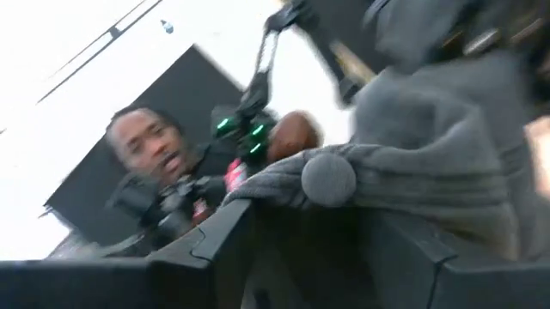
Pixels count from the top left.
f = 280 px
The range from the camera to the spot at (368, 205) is 89 mm.
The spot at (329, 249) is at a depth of 97 mm.
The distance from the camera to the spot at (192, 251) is 62 mm.
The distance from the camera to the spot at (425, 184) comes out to 83 mm.
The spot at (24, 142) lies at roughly 1980 mm from the camera.
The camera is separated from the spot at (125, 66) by 2070 mm.
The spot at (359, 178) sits 87 mm from the camera.
